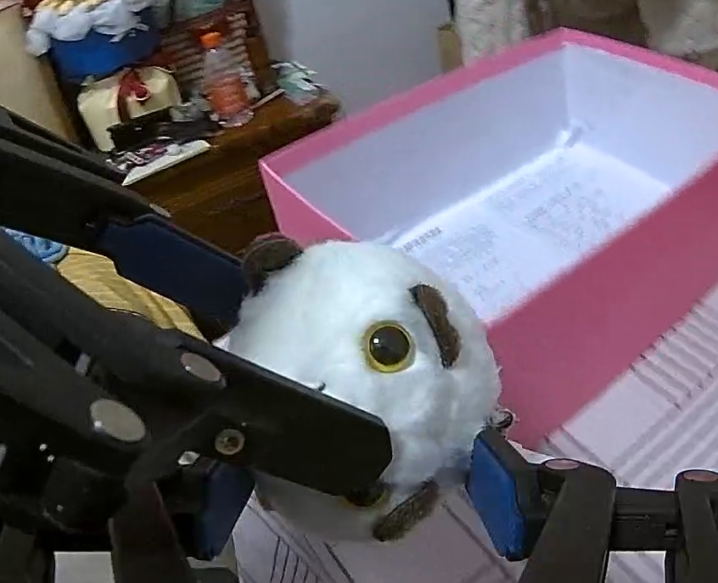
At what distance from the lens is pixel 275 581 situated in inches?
11.23

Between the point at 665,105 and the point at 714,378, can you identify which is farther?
the point at 665,105

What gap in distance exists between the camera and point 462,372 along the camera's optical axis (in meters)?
0.132

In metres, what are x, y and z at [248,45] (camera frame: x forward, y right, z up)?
(1.110, -0.206, 0.460)

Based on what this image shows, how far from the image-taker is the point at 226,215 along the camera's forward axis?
1124 mm

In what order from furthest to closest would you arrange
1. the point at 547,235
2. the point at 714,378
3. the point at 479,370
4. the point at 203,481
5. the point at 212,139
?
the point at 212,139 > the point at 547,235 > the point at 714,378 > the point at 479,370 > the point at 203,481

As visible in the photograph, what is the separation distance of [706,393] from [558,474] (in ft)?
0.886

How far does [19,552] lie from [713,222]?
0.367m

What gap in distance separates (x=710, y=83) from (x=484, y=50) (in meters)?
0.630

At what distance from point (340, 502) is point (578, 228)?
368 millimetres

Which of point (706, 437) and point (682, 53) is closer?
point (706, 437)

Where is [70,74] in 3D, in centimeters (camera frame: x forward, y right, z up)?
(104.5, -53.6, 40.6)

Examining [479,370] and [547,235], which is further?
[547,235]

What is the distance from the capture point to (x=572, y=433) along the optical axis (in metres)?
0.319

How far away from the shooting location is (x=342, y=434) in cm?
11.4

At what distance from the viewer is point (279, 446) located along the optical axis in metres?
0.108

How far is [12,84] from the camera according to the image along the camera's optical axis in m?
1.019

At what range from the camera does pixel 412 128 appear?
43.2 centimetres

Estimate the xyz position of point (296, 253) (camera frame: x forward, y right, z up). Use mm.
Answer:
(158, -16, 10)

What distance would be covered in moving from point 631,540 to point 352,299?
0.072 m

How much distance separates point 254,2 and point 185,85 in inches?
9.78

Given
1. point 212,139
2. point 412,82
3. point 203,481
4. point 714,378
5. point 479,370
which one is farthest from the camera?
point 412,82

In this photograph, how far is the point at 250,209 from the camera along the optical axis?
1139mm
